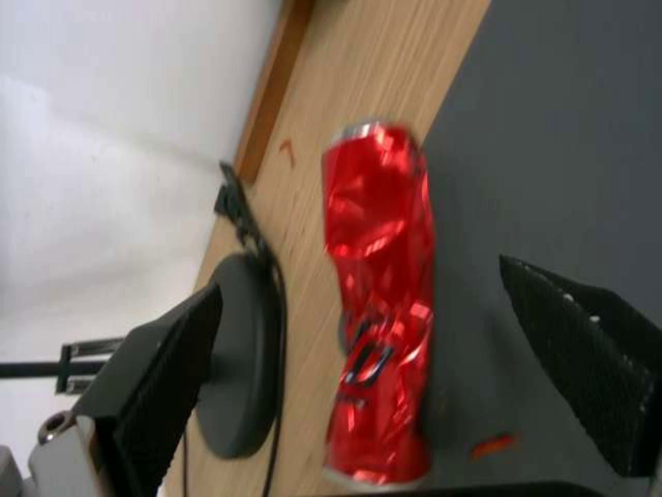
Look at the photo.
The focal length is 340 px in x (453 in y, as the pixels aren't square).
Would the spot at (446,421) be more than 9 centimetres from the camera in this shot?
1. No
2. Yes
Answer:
2.
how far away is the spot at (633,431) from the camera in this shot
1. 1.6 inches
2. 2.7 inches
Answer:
2.
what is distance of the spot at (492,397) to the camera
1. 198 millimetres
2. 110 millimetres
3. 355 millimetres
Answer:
1.
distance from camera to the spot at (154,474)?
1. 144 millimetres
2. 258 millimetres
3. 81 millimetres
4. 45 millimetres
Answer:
3.
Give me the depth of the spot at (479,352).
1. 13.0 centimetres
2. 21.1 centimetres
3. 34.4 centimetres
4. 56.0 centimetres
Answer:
2.
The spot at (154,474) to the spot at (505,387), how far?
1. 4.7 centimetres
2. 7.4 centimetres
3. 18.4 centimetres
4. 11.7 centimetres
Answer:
3.
